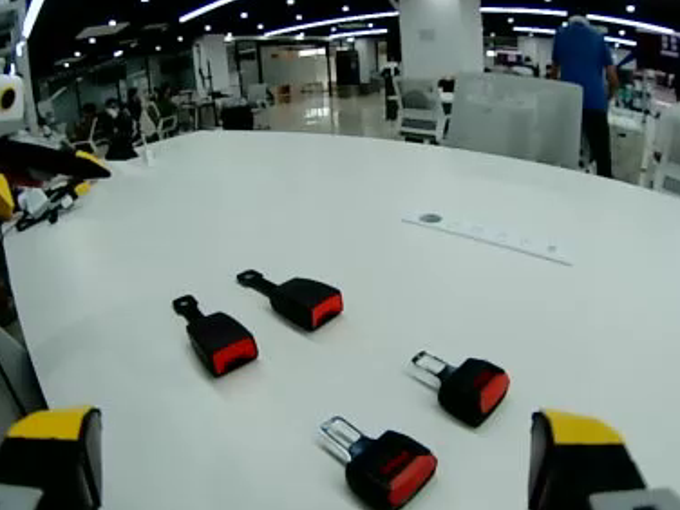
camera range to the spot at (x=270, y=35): 596.4 centimetres.
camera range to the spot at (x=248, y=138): 151.3 centimetres.
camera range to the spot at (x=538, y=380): 30.5 centimetres.
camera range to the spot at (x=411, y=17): 497.9 centimetres.
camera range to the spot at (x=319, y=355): 35.6 centimetres.
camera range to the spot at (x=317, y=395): 31.0 centimetres.
